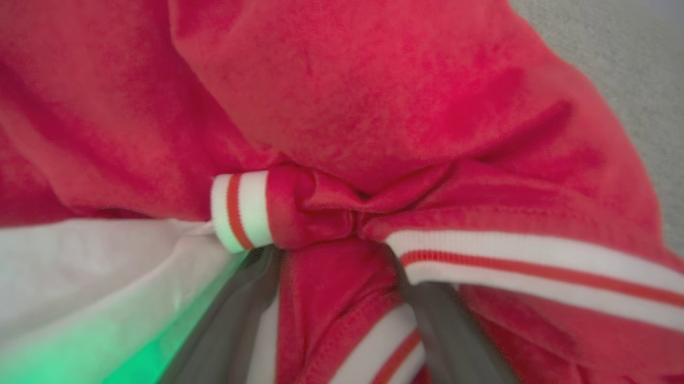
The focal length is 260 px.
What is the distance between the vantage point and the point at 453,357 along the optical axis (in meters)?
0.060
